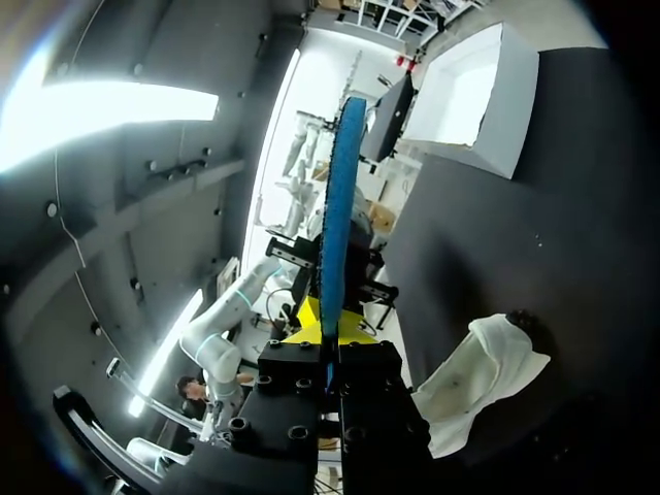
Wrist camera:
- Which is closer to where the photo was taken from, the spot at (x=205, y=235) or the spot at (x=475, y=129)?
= spot at (x=475, y=129)
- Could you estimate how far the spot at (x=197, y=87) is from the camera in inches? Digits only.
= 85.8
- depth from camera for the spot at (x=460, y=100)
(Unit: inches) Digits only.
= 16.7
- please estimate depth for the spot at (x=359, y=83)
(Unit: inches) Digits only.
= 136.1
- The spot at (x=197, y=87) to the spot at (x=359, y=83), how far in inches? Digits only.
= 117.4
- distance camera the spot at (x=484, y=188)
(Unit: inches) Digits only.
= 12.8
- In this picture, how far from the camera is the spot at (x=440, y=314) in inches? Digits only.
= 14.3
